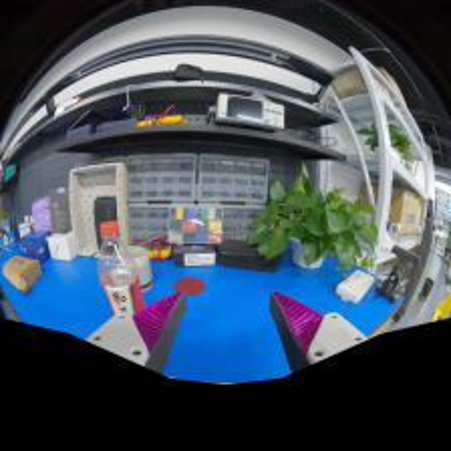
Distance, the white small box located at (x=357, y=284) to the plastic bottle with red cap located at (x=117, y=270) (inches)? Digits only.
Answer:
23
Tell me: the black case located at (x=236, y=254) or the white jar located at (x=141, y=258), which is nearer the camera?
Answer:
white jar
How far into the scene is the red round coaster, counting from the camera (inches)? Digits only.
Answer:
18
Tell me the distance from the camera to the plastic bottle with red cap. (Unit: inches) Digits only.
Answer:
8
